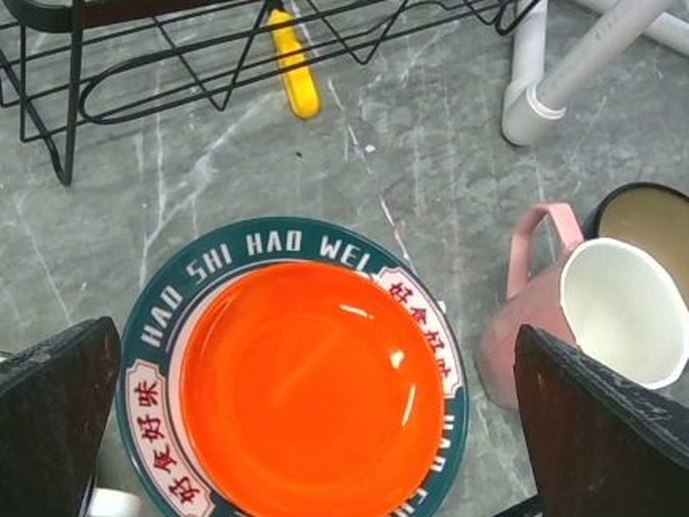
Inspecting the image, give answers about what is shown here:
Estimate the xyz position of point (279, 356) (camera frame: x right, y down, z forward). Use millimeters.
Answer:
(-37, 56, 395)

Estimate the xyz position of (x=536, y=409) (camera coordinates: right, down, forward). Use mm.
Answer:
(37, 29, 131)

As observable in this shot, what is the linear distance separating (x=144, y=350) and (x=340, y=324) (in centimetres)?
11.6

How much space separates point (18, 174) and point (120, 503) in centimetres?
20.5

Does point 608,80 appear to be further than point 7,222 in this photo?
Yes

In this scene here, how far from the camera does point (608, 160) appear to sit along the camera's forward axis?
569 mm

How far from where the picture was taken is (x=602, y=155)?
56.9 cm

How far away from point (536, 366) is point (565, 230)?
272mm

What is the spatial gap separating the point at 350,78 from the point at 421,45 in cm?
7.9

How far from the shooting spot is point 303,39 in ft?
1.685

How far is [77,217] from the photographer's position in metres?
0.400

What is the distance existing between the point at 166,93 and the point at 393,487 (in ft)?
0.901

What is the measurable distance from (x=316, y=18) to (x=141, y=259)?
0.729 ft

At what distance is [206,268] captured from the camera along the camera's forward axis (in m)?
0.395

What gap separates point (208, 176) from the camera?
0.440m

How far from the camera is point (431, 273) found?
0.465 metres

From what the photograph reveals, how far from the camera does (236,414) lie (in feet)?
1.224

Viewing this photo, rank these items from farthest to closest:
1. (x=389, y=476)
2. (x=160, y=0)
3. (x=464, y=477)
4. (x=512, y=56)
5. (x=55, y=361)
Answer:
(x=512, y=56), (x=464, y=477), (x=389, y=476), (x=160, y=0), (x=55, y=361)

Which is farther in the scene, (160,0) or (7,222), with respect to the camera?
(7,222)

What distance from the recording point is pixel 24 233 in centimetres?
38.6

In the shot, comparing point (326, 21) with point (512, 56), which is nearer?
point (326, 21)

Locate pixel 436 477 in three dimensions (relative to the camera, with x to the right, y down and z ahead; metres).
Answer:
(0.051, 0.122, 0.385)

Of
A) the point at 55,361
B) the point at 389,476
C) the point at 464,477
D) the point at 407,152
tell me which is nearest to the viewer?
the point at 55,361
